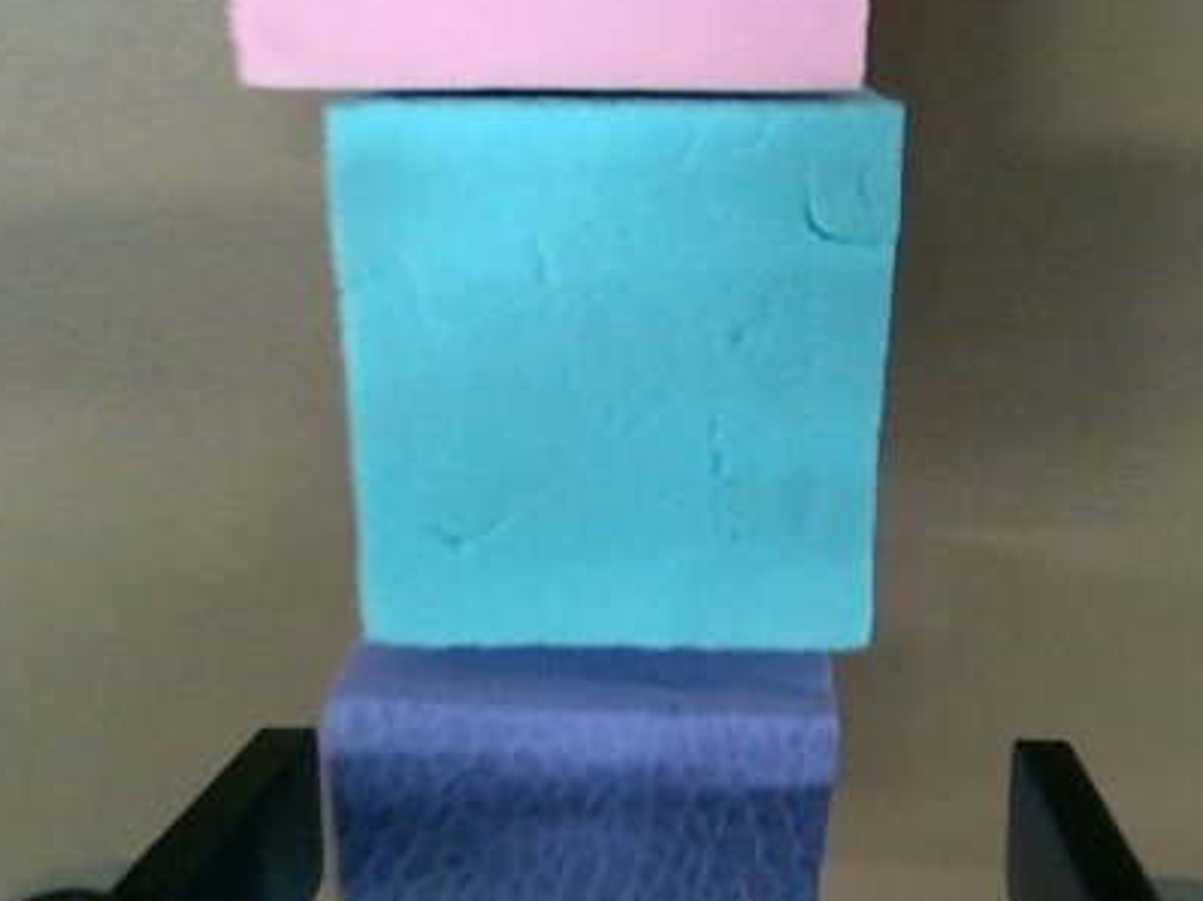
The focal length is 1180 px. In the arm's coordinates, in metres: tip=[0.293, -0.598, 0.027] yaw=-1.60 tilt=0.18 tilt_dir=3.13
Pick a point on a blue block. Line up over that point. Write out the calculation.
Blue block: pixel (621, 303)
Spot straight below the gripper: (667, 797)
Gap right in the image ≈ -0.001 m
Gap up in the image ≈ 0.076 m
Image right, in the arm's axes = (cos(yaw), sin(yaw)) = (cos(-1.60), sin(-1.60)) = (-0.029, -1.000)
Image up, in the arm's axes = (-sin(yaw), cos(yaw)) = (1.000, -0.029)
Move = gap right × image right + gap up × image up = -0.001 × (-0.029, -1.000) + 0.076 × (1.000, -0.029) = (0.076, -0.001) m
Goal = tip + move = (0.293, -0.598) + (0.076, -0.001) = (0.369, -0.599) m
Distance to move = √(0.076² + (-0.001)²) = 0.076 m
Lined up already (within 0.02 m)? 0.076 ≥ 0.02, so no
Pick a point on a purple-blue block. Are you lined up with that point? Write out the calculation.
Purple-blue block: pixel (581, 832)
Spot straight below the gripper: (667, 797)
Gap right in the image ≈ -0.008 m
Gap up in the image ≈ 0.012 m (as if seen from straight overhead; perspective puts the point's pixel below the landing spot)
Image right, in the arm's axes = (cos(yaw), sin(yaw)) = (cos(-1.60), sin(-1.60)) = (-0.029, -1.000)
Image up, in the arm's axes = (-sin(yaw), cos(yaw)) = (1.000, -0.029)
Move = gap right × image right + gap up × image up = -0.008 × (-0.029, -1.000) + 0.012 × (1.000, -0.029) = (0.012, 0.008) m
Goal = tip + move = (0.293, -0.598) + (0.012, 0.008) = (0.305, -0.590) m
Distance to move = √(0.012² + 0.008²) = 0.014 m
Lined up (within 0.02 m)? 0.014 < 0.02, so yes
